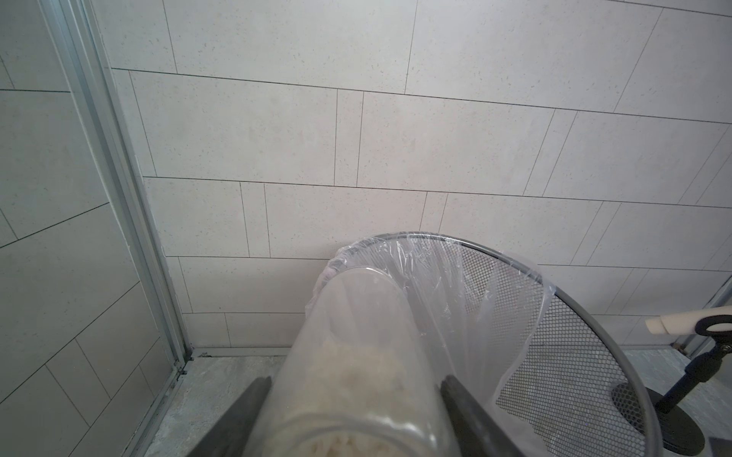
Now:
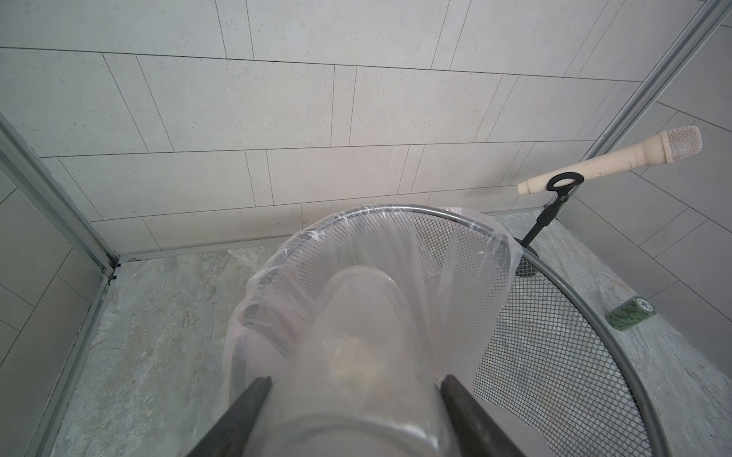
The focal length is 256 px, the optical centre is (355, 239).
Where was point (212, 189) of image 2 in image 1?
[293, 292]
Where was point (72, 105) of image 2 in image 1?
[205, 215]
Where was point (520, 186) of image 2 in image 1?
[651, 323]
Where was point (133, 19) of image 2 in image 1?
[272, 157]
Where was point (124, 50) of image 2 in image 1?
[258, 177]
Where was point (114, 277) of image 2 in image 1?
[184, 372]
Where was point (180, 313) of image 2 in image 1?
hidden
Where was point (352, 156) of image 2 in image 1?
hidden
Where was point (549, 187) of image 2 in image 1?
[700, 331]
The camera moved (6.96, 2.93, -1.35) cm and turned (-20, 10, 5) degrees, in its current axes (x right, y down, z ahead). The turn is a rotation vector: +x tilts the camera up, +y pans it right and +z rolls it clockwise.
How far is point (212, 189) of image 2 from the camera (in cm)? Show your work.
Same point in image 1: (293, 292)
Lens distortion: small
Without the rotation = (293, 292) rotated by (20, -10, -5) degrees = (245, 209)
Disparity in x = 245 - 212 = 33 px
Pixels from centre = 245 - 355 = -110 px
Depth = (focal length * move right - pixels from centre * move ahead) / disparity = (256 * 6.96 - (-110) * (-1.35)) / 33 = (1781.76 - 148.5) / 33 = 1633.26 / 33 = 49.5 cm
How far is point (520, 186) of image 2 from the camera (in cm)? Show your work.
Same point in image 1: (651, 323)
Lens distortion: small
Without the rotation = (651, 323) rotated by (20, -10, -5) degrees = (558, 206)
Disparity in x = 558 - 520 = 38 px
Pixels from centre = 558 - 355 = 203 px
Depth = (focal length * move right - pixels from centre * move ahead) / disparity = (256 * 6.96 - 203 * (-1.35)) / 38 = (1781.76 - (-274.05)) / 38 = 2055.81 / 38 = 54.1 cm
